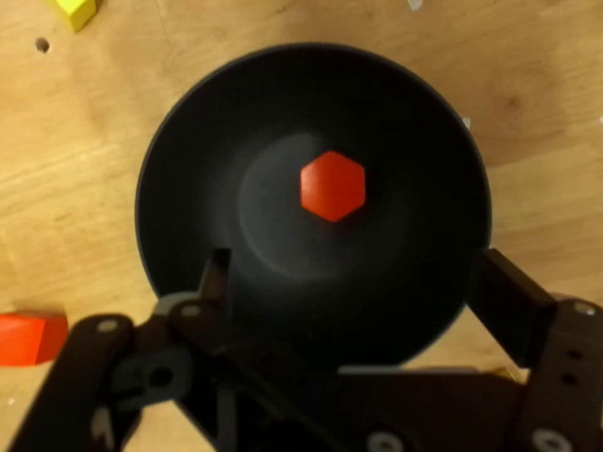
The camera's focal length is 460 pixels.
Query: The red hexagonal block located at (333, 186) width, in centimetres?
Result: 3.4 centimetres or so.
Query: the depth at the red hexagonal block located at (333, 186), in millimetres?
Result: Roughly 246 millimetres.
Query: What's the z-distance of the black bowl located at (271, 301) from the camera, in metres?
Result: Roughly 0.286 metres from the viewpoint.
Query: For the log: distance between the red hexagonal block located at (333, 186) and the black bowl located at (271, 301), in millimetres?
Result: The distance is about 86 millimetres.
